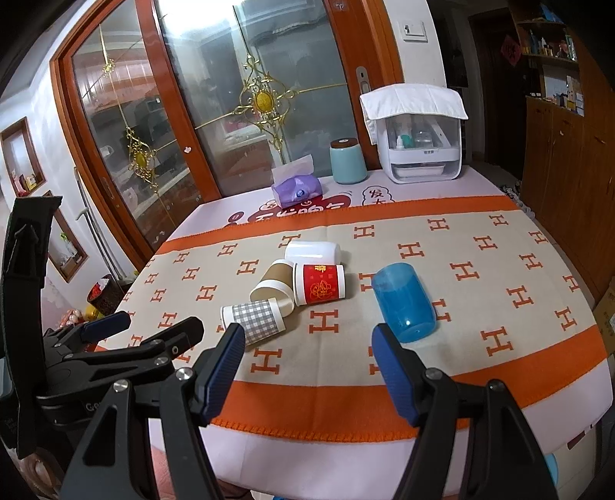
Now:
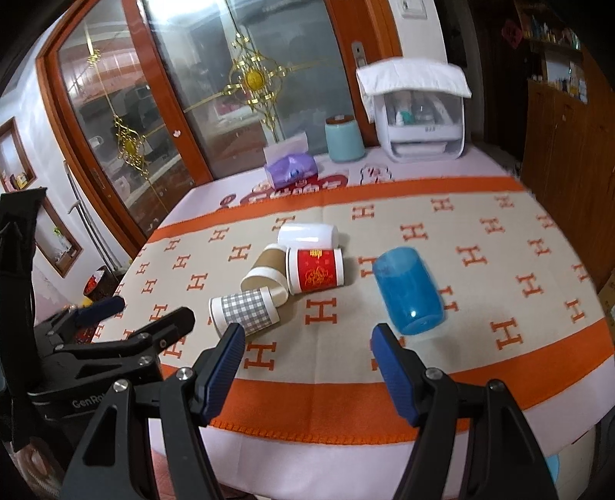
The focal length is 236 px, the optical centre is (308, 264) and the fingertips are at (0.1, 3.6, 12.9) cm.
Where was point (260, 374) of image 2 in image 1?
[266, 378]
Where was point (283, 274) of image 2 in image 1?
[289, 287]
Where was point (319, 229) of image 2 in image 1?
[323, 246]
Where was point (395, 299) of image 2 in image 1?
[392, 312]
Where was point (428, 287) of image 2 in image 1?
[422, 300]
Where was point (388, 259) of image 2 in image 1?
[386, 275]
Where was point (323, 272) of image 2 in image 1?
[326, 285]
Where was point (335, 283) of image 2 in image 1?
[337, 296]
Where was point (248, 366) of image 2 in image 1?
[255, 370]
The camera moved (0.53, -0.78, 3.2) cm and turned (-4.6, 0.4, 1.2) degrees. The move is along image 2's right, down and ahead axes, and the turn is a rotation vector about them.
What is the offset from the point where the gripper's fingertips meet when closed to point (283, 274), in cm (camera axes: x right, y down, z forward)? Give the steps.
Match in image 1: (289, 287)
Lens distortion: small
Without the rotation = (289, 287) rotated by (4.6, -0.4, -1.2) degrees = (288, 268)
Parallax in y = 268 - 274 = -6 px, too small to triangulate
Estimated depth ≈ 33.0 cm
Right of the camera = (x - centre x) · depth / focal length = (283 - 308) · 33.0 / 236 = -3.5 cm
Down from the camera = (y - centre y) · depth / focal length = (274 - 264) · 33.0 / 236 = 1.4 cm
From the fingertips = (right, down, depth) - fingertips = (-3.5, 1.4, 33.0) - (0.1, 3.6, 12.9) = (-3.6, -2.2, 20.1) cm
Between the fingers? no
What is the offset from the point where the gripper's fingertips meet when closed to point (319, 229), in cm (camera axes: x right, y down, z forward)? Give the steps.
Match in image 1: (323, 246)
Lens distortion: small
Without the rotation = (323, 246) rotated by (4.6, -0.4, -1.2) degrees = (321, 226)
Parallax in y = 226 - 229 = -3 px, too small to triangulate
Estimated depth ≈ 37.0 cm
Right of the camera = (x - centre x) · depth / focal length = (319 - 308) · 37.0 / 236 = 1.7 cm
Down from the camera = (y - centre y) · depth / focal length = (229 - 264) · 37.0 / 236 = -5.5 cm
From the fingertips = (right, down, depth) - fingertips = (1.7, -5.5, 37.0) - (0.1, 3.6, 12.9) = (1.6, -9.1, 24.1) cm
Between the fingers? no
